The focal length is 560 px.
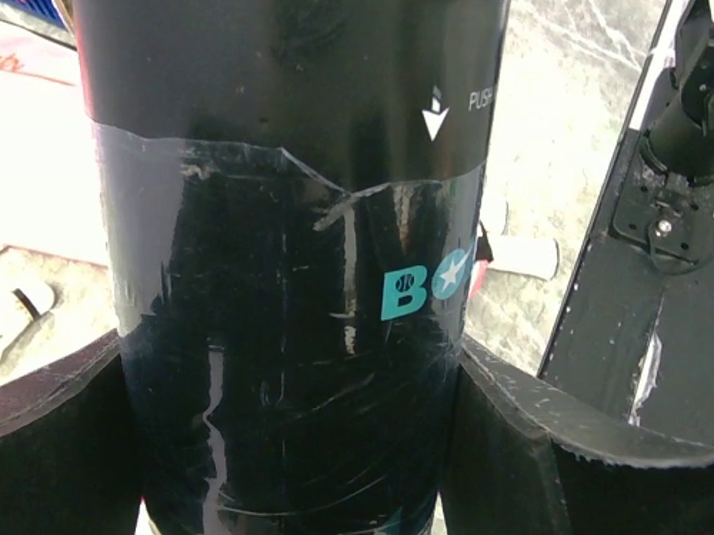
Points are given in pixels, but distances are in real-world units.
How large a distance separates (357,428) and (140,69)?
6.1 centimetres

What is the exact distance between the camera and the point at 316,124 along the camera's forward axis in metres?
0.07

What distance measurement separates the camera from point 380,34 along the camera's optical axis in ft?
0.21

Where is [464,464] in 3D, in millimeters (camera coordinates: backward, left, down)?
(-104, -20, 36)

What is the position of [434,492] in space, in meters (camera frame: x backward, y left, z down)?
(-0.116, -0.016, 0.046)

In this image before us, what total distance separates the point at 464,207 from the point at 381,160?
20 millimetres

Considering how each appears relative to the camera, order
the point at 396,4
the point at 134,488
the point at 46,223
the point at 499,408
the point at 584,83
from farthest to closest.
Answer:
the point at 584,83 > the point at 46,223 > the point at 134,488 > the point at 499,408 > the point at 396,4

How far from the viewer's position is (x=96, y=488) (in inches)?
3.71

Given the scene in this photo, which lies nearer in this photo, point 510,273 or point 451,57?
point 451,57

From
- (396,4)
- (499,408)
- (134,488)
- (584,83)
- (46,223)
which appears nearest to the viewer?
(396,4)

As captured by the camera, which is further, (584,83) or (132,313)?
(584,83)

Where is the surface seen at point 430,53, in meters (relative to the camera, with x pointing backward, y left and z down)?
(-0.067, -0.009, -0.026)

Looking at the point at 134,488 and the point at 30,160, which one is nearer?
the point at 134,488

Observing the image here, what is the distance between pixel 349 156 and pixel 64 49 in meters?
0.56

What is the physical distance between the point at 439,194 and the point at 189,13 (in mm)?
39

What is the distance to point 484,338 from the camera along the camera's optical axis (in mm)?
419

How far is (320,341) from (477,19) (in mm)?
48

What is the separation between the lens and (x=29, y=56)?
0.50 m

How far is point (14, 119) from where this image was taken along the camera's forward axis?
460 millimetres

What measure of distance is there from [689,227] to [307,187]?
1.534ft

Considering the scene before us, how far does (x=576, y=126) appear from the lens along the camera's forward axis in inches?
20.14

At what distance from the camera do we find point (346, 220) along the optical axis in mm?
72

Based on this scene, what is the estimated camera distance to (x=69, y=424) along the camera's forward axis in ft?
0.27
